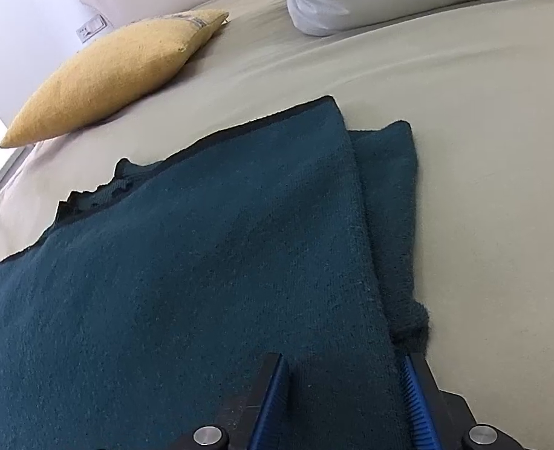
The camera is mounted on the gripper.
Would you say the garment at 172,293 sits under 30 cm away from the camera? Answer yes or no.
Yes.

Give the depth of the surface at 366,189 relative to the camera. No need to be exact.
20 cm.

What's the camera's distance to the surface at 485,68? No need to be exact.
Depth: 25 cm.

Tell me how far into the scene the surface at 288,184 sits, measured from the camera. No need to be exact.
I'd say 22 cm.

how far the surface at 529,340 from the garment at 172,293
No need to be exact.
Roughly 18 cm in a straight line.

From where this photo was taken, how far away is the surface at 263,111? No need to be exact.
Somewhere near 33 cm.

